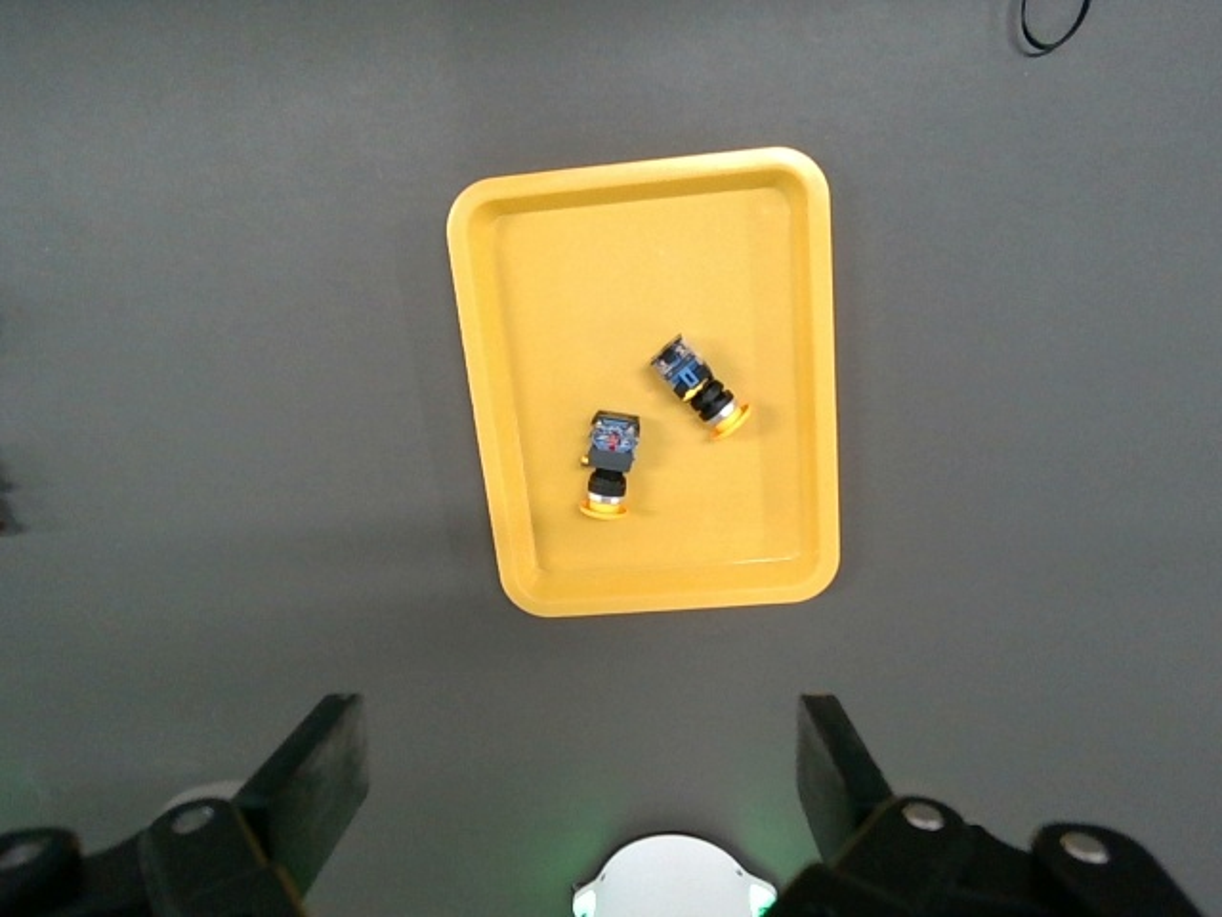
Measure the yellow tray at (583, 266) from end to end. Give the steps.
Real size ≈ 33.4 cm
Endpoints: (633, 164), (677, 609)
Size in pixels = √((677 − 633)² + (609 − 164)²) = 447 px
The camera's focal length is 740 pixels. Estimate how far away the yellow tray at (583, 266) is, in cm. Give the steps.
Depth = focal length × real size ÷ size in pixels = 740 × 33.4 ÷ 447 = 55.3 cm
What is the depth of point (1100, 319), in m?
0.53
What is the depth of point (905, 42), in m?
0.49
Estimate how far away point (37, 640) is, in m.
0.67
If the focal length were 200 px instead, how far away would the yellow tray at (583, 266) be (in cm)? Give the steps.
Depth = focal length × real size ÷ size in pixels = 200 × 33.4 ÷ 447 = 14.9 cm
